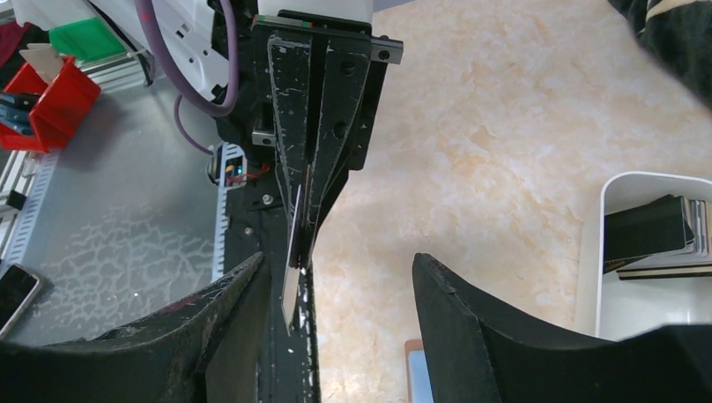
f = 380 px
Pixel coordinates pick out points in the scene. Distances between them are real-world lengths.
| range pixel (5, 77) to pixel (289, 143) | 135.0 cm |
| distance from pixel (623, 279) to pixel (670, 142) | 18.6 cm |
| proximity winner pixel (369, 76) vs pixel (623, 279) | pixel (369, 76) |
